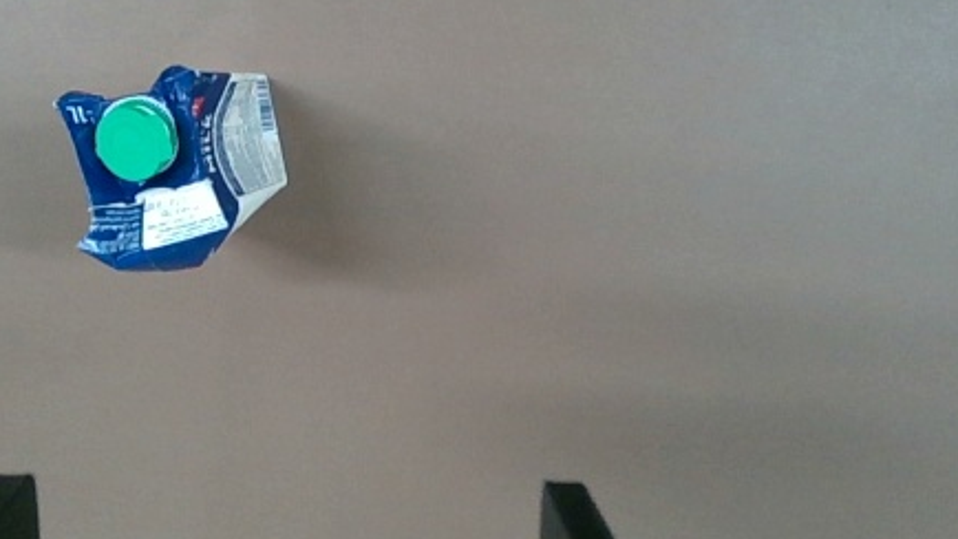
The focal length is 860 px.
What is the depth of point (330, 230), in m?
0.545
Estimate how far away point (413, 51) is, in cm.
52.9
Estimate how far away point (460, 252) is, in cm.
54.4
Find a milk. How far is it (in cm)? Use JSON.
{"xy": [173, 171], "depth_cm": 34.7}
